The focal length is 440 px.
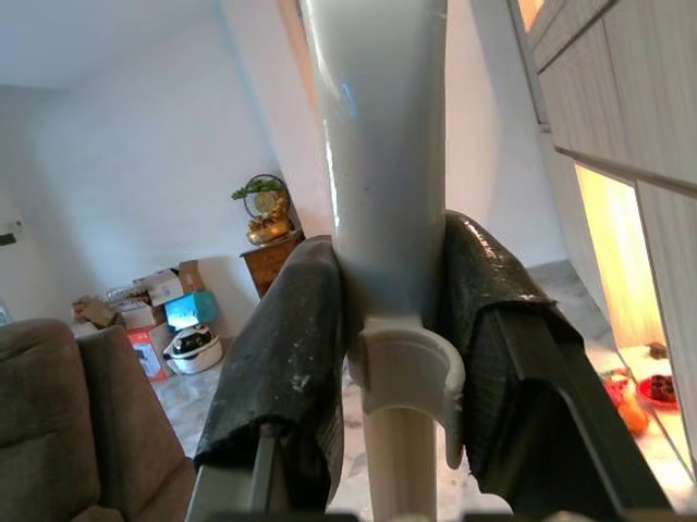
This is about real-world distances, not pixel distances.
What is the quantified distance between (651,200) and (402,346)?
1042 mm

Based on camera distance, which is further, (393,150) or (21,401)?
(21,401)

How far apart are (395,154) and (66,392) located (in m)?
1.08

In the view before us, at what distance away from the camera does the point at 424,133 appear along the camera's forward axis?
7.3cm

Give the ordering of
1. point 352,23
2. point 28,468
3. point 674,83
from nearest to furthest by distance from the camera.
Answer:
point 352,23, point 674,83, point 28,468

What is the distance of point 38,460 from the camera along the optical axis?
2.852ft

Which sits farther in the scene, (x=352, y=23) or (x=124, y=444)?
(x=124, y=444)

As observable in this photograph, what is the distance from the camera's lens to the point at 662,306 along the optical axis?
1.04m

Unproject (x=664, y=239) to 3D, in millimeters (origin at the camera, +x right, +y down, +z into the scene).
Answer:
(641, -35, 898)

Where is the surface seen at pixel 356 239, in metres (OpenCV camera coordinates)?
(0.001, -0.003, 0.078)

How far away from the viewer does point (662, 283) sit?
3.244ft

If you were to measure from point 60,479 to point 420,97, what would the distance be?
1107 millimetres

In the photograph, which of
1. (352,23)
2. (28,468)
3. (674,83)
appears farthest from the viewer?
(28,468)

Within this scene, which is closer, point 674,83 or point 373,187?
point 373,187

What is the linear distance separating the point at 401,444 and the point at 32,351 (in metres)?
1.04

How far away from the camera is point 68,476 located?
2.926 ft

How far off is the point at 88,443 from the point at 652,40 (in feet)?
4.27

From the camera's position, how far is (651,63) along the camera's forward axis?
0.74 meters

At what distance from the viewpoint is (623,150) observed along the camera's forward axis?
39.57 inches

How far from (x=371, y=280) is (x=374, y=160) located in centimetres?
2.1

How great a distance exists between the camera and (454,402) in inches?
2.72

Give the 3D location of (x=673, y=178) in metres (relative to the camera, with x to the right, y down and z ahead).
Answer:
(0.578, -0.139, 0.788)

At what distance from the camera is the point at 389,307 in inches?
3.06
